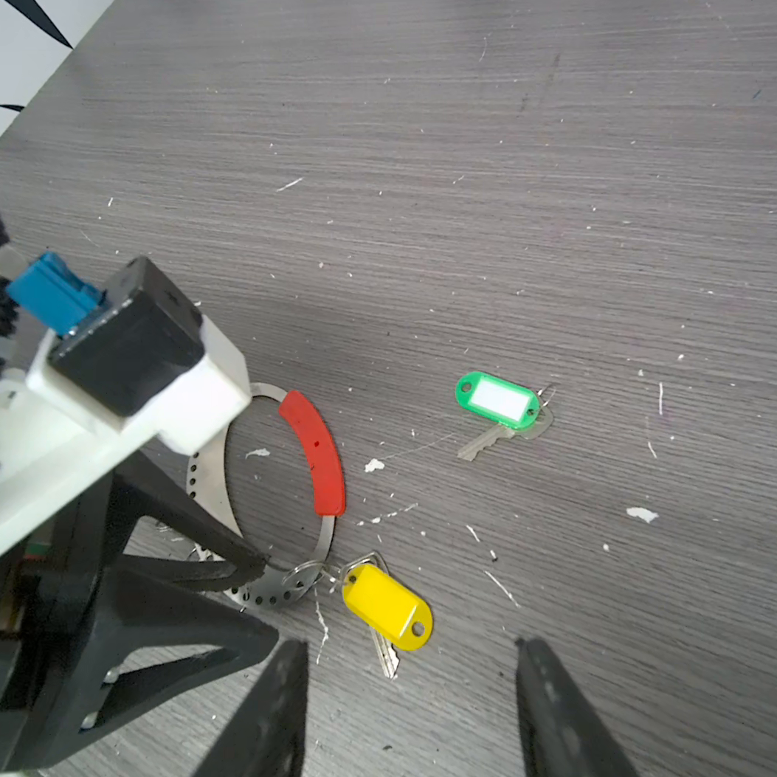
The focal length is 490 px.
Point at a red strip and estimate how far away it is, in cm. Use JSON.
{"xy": [297, 409], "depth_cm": 30.2}
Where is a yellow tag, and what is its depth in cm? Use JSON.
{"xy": [381, 601], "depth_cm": 24.0}
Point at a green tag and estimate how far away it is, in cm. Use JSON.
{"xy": [508, 403], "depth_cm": 26.6}
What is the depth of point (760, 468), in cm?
22.6
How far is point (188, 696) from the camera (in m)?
0.248
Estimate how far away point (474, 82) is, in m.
0.398
